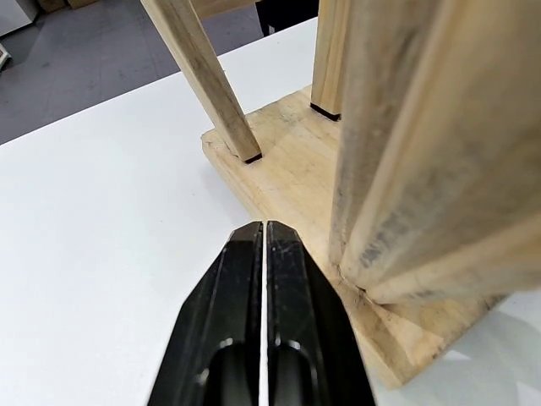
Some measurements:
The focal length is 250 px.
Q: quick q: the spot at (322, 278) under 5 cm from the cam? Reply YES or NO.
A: NO
